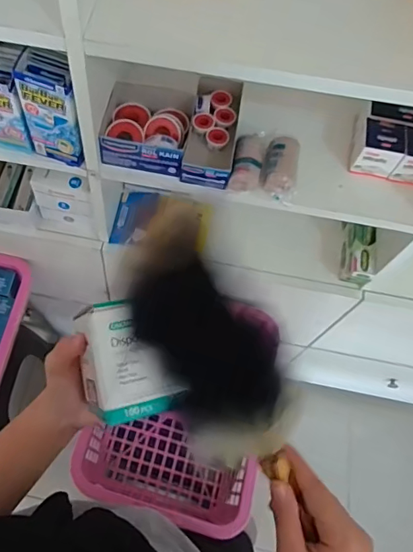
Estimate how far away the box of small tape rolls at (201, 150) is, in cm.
68.9
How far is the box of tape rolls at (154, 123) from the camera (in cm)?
67.8
